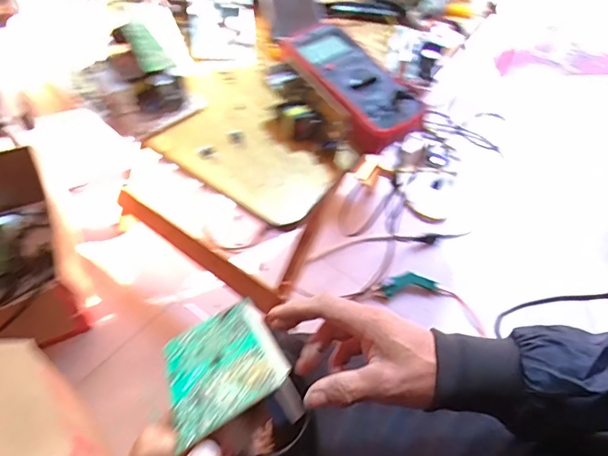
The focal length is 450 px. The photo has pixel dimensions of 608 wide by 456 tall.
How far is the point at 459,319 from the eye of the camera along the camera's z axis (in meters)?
1.012

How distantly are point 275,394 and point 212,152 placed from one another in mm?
310

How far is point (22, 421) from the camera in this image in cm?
55.2

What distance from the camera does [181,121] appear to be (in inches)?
20.68

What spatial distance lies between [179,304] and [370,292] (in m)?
0.420

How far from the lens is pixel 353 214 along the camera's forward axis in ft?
3.861

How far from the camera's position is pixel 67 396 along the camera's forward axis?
694 millimetres

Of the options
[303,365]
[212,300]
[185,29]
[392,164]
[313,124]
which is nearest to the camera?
[303,365]

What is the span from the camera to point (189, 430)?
0.817 ft

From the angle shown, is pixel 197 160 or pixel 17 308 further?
pixel 17 308

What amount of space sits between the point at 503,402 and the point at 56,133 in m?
1.043

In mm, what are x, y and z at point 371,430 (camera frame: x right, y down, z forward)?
(72, 216, 486)

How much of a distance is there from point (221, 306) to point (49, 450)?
446mm

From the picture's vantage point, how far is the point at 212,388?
0.898ft

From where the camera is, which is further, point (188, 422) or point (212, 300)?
point (212, 300)

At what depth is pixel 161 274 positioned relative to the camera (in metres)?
1.002

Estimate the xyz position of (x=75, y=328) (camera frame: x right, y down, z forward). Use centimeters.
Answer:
(-44.0, 19.2, 87.2)

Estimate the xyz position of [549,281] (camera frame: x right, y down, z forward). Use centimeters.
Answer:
(83.0, 18.2, 153.3)

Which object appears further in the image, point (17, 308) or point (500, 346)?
point (17, 308)

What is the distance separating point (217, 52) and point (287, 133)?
0.183m

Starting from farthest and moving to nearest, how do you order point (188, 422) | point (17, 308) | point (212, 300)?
1. point (212, 300)
2. point (17, 308)
3. point (188, 422)

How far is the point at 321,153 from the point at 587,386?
0.319 metres

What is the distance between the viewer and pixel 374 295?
1011 millimetres
